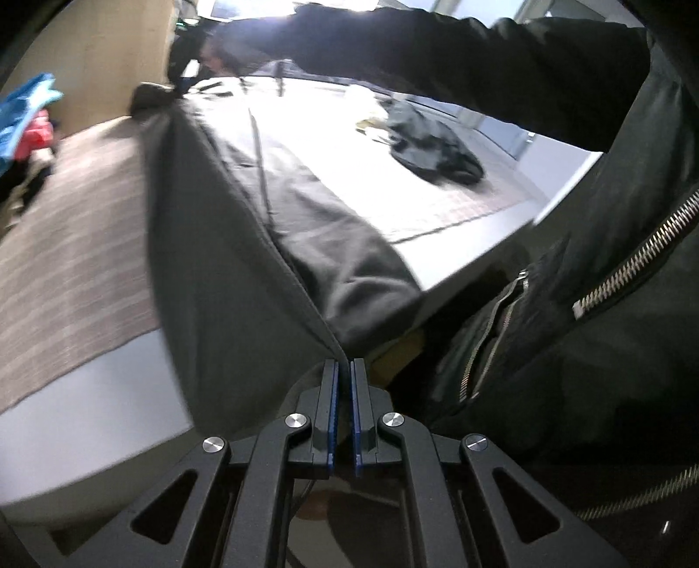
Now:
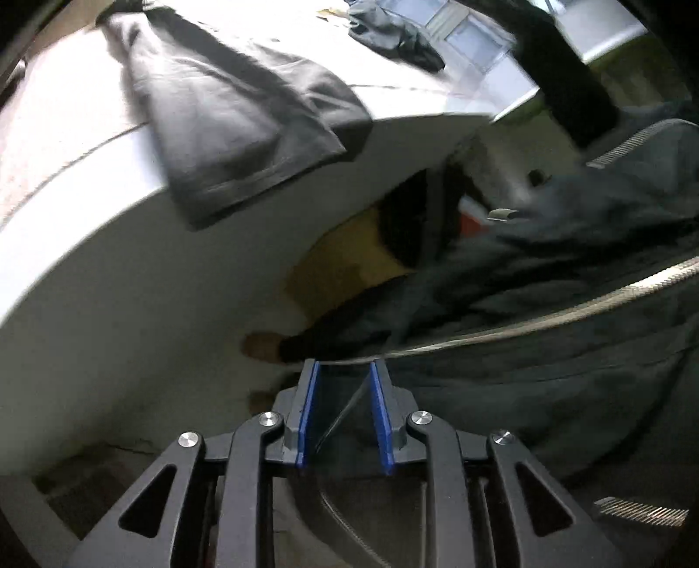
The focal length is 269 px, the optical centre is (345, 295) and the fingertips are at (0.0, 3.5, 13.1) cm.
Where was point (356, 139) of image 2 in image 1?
[407, 316]
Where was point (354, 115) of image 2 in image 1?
[405, 296]
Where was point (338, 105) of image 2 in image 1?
[388, 286]
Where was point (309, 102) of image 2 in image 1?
[358, 289]
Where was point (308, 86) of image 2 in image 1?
[356, 264]
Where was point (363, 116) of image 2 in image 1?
[413, 292]
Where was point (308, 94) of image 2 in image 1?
[356, 278]
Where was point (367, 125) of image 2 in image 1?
[417, 301]
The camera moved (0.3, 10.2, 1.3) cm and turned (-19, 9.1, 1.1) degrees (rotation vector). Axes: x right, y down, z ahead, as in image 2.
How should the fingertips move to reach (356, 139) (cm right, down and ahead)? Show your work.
Same point in image 1: (407, 316)
Lens distortion: too large to triangulate
Depth by eye ≈ 24.7 cm
Right of the camera ≈ 1.1 cm
Down from the camera ≈ -16.4 cm
From the fingertips = (right, down, depth) - fingertips = (1.1, -16.4, 24.7) - (0.0, 3.5, 13.1) = (1.1, -19.9, 11.6) cm
Would the fingertips close on that exact spot? no
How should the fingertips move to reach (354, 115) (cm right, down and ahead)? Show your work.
Same point in image 1: (405, 296)
Lens distortion: too large to triangulate
Depth by eye ≈ 22.2 cm
Right of the camera ≈ 0.8 cm
Down from the camera ≈ -17.8 cm
From the fingertips = (right, down, depth) - fingertips = (0.8, -17.8, 22.2) - (0.0, 3.5, 13.1) = (0.8, -21.3, 9.1) cm
Would the fingertips close on that exact spot? no
